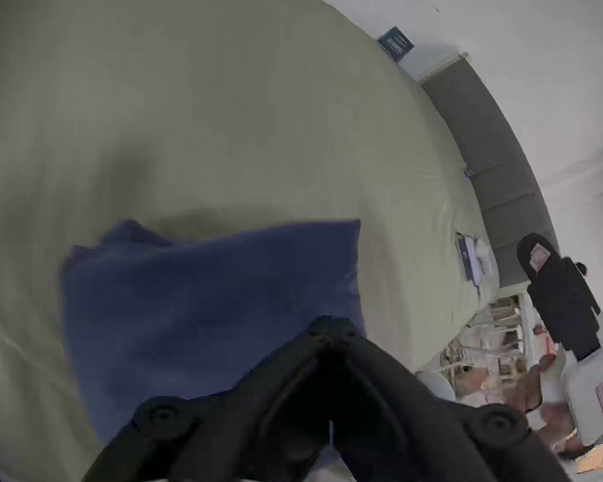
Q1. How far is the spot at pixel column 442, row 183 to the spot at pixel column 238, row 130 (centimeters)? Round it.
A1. 58 centimeters

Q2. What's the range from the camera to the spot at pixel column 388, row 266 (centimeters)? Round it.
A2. 32 centimeters

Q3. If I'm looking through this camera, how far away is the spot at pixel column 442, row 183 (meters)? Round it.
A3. 0.58 meters

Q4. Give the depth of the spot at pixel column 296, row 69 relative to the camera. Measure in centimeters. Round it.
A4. 30 centimeters

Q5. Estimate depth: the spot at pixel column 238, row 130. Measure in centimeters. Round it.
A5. 21 centimeters

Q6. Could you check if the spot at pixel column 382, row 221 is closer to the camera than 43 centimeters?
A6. yes

